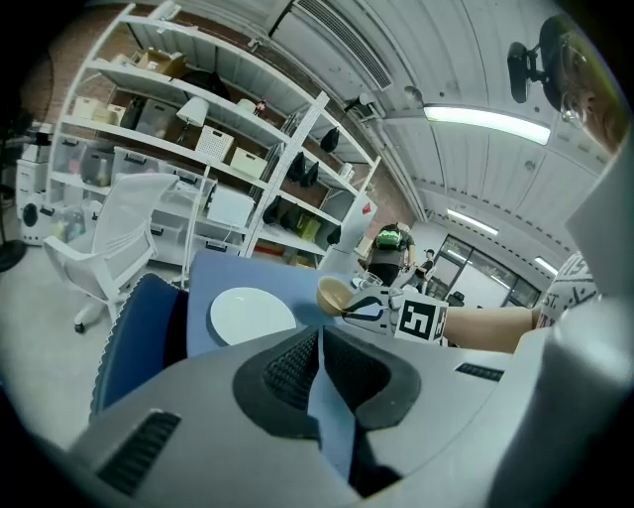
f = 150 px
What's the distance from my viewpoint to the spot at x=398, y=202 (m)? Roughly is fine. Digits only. 3.5
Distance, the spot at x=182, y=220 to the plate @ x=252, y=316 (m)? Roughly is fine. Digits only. 1.2
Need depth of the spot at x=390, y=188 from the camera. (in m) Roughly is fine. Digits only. 3.0
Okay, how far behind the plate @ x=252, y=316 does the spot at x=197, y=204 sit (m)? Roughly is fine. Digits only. 0.5
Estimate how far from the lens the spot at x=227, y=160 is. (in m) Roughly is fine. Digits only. 1.3
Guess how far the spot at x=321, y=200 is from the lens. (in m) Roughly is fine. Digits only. 2.2
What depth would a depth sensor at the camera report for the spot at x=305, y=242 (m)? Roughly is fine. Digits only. 1.8
